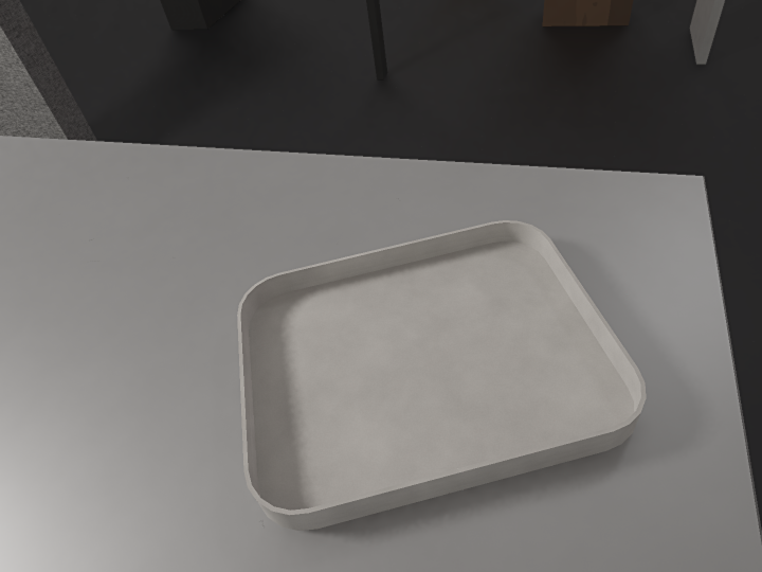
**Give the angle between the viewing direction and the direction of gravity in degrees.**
45 degrees

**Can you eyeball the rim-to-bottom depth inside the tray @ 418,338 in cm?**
2.2 cm

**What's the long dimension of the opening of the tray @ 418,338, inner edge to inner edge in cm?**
26.0 cm

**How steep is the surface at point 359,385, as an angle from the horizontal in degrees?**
0 degrees

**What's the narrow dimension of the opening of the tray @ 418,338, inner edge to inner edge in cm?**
20.7 cm

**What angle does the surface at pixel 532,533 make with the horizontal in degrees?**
0 degrees

